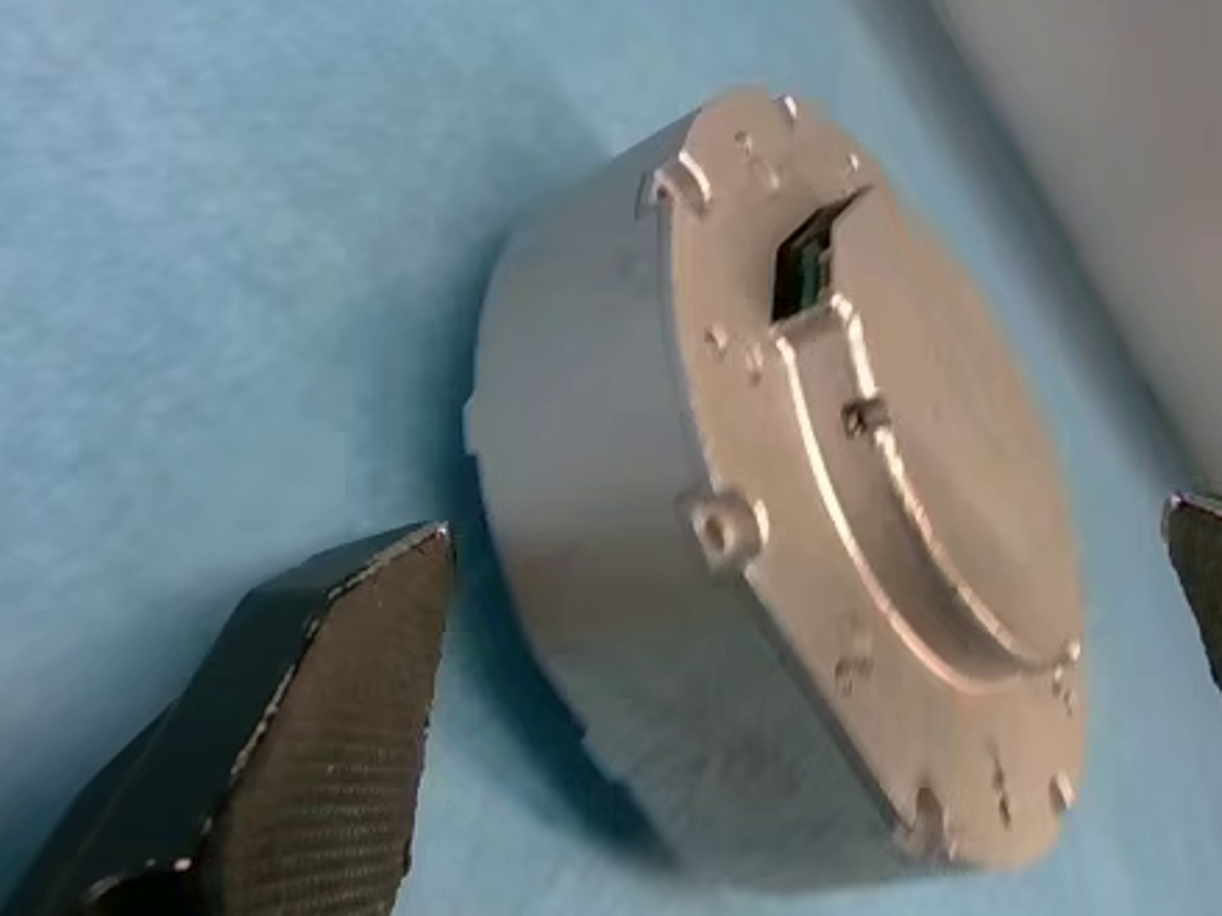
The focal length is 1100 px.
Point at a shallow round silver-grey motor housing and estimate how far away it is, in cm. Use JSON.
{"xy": [778, 519], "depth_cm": 10.1}
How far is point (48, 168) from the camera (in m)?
0.10
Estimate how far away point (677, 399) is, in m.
0.10
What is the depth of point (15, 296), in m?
0.09
